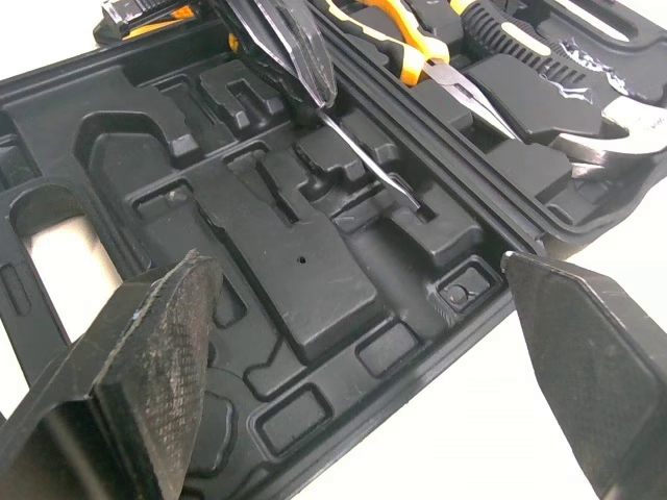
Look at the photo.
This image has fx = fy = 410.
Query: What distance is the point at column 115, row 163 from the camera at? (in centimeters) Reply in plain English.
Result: 19.8 cm, roughly.
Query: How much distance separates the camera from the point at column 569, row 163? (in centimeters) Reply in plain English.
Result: Looks like 20.0 cm.
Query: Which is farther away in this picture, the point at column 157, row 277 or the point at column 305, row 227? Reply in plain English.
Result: That would be the point at column 305, row 227.
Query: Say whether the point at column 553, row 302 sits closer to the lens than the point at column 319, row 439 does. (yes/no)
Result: Yes.
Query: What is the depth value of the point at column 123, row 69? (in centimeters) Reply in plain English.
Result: 21.5 cm.
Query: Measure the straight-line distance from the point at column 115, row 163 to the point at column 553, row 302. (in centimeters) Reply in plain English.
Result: Looks like 19.9 cm.
